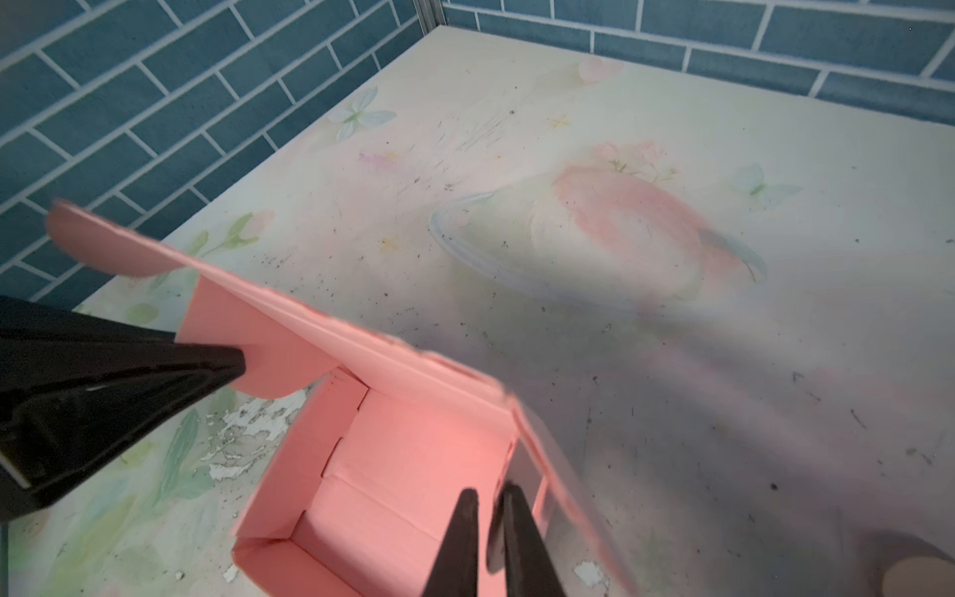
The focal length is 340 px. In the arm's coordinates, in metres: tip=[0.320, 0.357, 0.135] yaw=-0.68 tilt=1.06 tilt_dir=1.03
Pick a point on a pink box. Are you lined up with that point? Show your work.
Pink box: at (409, 428)
Going straight down, the gripper lands at: (532, 526)
Error right in the picture ≈ -0.077 m
Error up in the picture ≈ 0.054 m
Picture right, in the arm's axes = (cos(yaw), sin(yaw)) = (cos(-0.68), sin(-0.68)) = (0.778, -0.629)
Picture up, in the arm's axes = (-sin(yaw), cos(yaw)) = (0.629, 0.778)
Move = error right · picture right + error up · picture up = -0.077 · (0.778, -0.629) + 0.054 · (0.629, 0.778) = (-0.026, 0.090) m
New position = tip + move = (0.320, 0.357) + (-0.026, 0.090) = (0.294, 0.447) m
Distance to move = √((-0.026)² + 0.090²) = 0.094 m
Lined up (within 0.02 m)? 0.094 ≥ 0.02, so no
